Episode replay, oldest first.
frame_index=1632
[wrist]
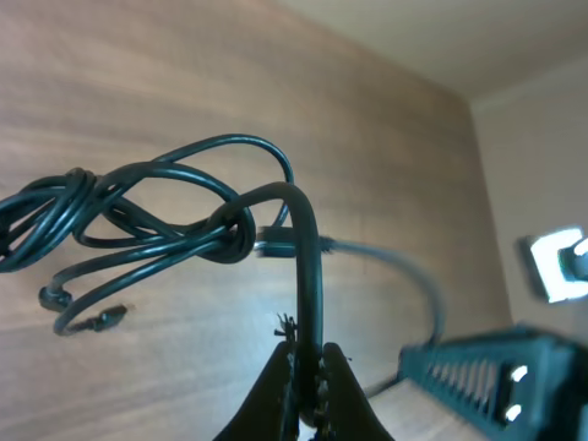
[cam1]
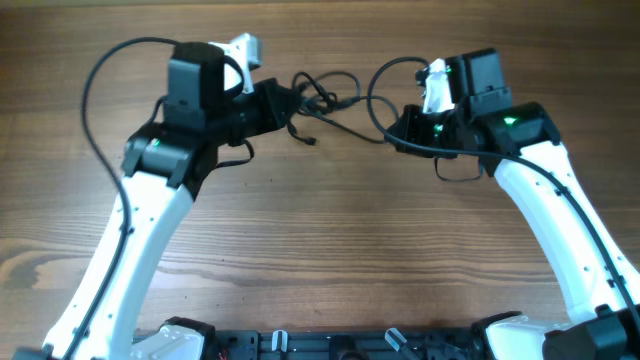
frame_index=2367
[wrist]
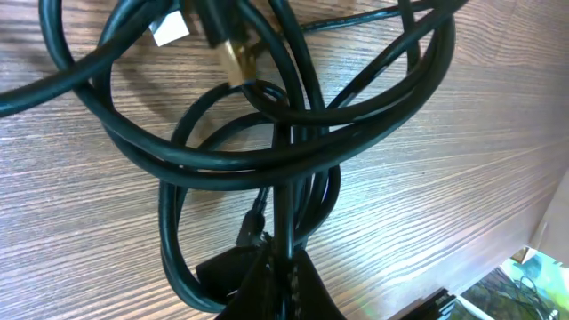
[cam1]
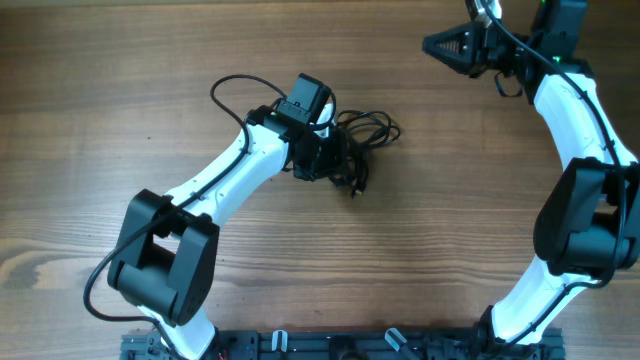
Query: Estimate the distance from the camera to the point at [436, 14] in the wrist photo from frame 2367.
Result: The point at [436, 14] in the wrist photo from frame 2367 sits about 9.8 centimeters away.
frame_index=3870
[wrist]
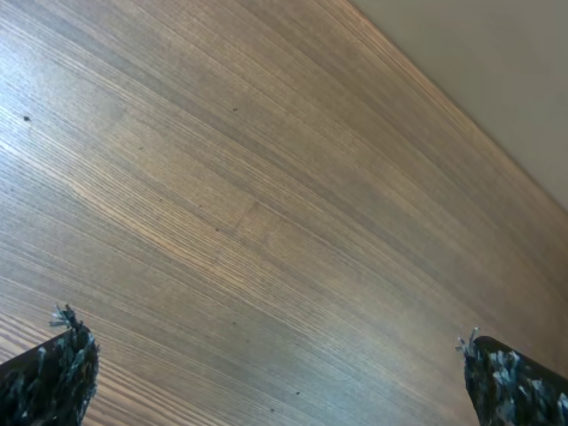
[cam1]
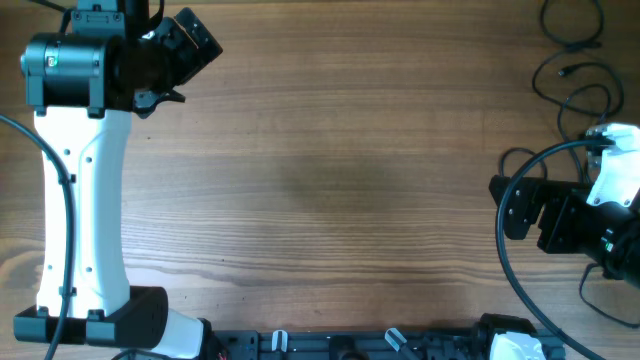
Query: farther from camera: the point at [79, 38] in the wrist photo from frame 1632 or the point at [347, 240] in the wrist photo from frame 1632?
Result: It's the point at [347, 240] in the wrist photo from frame 1632.
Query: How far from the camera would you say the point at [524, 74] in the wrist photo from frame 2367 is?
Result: About 32.5 centimeters from the camera.
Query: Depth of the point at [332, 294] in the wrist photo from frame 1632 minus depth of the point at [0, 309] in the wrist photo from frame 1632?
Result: Looks like 21.3 centimeters.
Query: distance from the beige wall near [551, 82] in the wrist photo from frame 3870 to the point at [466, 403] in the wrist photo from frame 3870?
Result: Roughly 44.4 centimeters.
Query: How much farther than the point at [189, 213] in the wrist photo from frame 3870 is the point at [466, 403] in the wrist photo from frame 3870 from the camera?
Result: Estimated 13.4 centimeters.
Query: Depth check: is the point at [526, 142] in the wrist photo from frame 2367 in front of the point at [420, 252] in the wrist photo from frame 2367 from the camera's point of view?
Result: nope
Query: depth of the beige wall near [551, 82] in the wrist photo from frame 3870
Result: Roughly 44.4 centimeters.
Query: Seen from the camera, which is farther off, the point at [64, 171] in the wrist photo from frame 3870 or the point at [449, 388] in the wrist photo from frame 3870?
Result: The point at [449, 388] in the wrist photo from frame 3870 is the farther one.
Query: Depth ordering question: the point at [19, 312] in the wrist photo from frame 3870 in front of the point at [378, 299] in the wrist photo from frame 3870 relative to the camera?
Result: yep
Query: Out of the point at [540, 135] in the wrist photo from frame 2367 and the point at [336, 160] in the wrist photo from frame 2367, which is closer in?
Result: The point at [336, 160] in the wrist photo from frame 2367, I think.
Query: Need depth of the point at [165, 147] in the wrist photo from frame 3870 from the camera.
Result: Looks like 41.2 centimeters.
